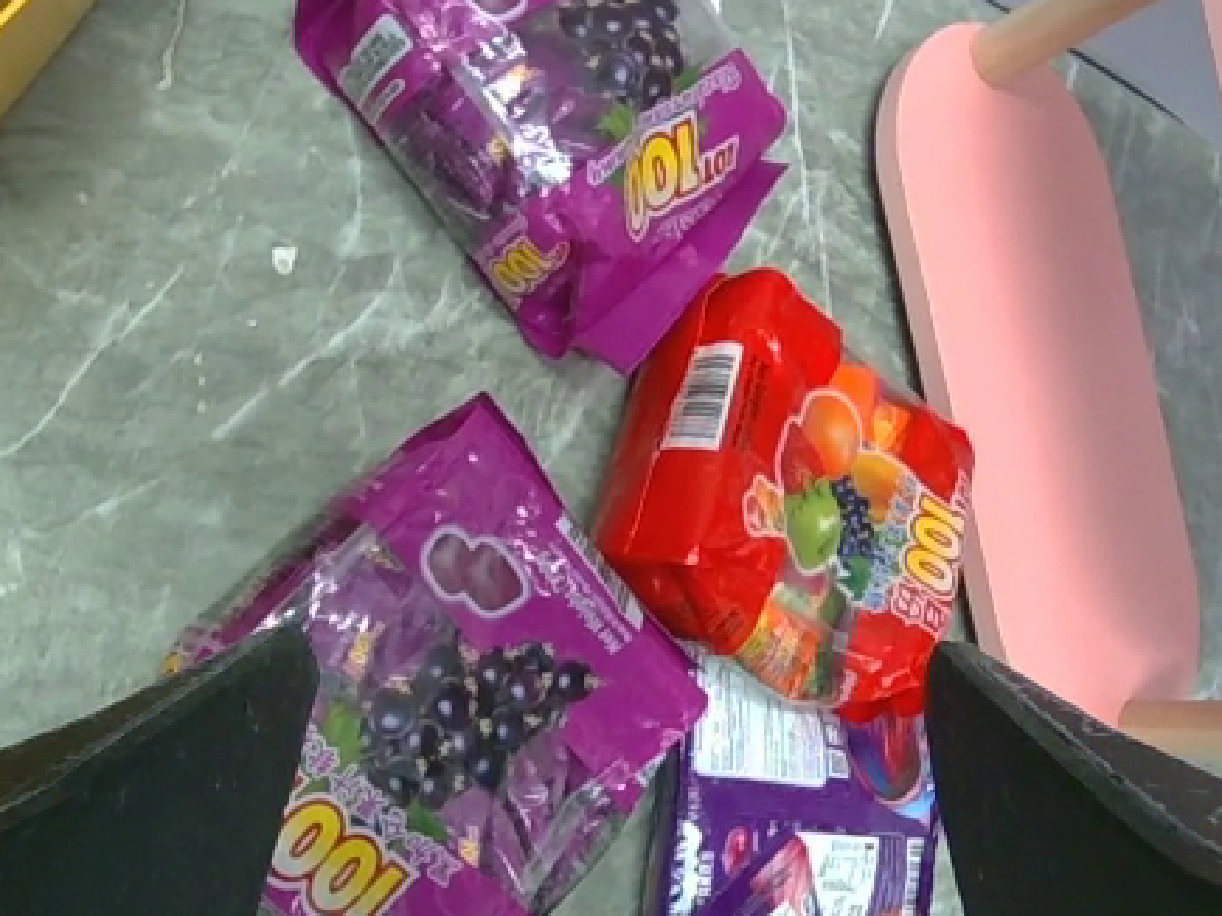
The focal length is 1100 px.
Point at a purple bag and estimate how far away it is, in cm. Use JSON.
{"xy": [512, 26], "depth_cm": 36.4}
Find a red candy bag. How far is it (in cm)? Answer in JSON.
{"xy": [787, 498], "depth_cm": 42.0}
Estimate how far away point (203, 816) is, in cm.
11.6
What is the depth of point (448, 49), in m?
0.35
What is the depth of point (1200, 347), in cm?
71.7
